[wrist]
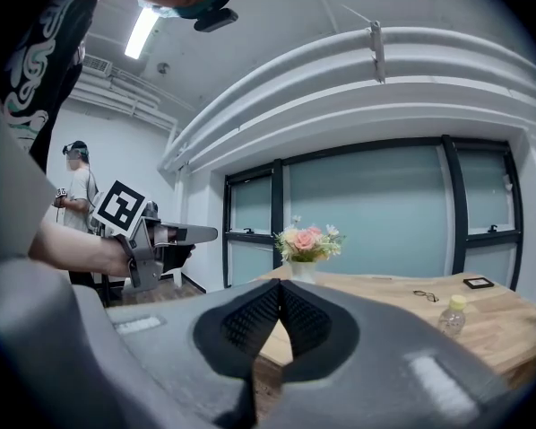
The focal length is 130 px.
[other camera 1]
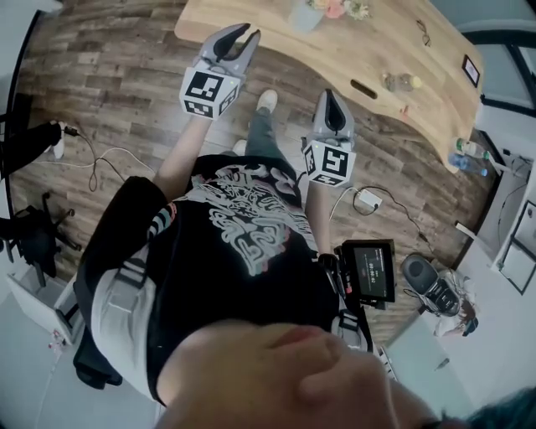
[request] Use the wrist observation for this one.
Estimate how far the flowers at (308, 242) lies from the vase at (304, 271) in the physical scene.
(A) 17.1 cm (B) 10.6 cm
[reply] B
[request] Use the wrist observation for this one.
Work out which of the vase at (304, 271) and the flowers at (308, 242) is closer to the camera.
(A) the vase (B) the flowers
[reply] B
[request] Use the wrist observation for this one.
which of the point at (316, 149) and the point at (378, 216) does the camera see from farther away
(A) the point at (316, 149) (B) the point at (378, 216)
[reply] A
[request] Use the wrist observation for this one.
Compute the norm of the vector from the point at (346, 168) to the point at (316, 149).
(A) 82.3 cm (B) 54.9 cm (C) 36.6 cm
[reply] C
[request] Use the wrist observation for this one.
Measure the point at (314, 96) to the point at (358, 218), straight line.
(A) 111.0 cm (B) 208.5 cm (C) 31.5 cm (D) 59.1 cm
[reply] A
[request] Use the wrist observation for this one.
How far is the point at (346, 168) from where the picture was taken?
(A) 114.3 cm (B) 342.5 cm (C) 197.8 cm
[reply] A
